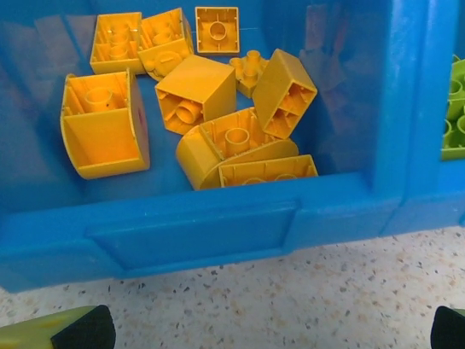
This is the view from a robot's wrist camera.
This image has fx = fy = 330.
How far is the fingertip position from the orange lego at 196,94? [centimetres] My estimate: 13.7 centimetres.
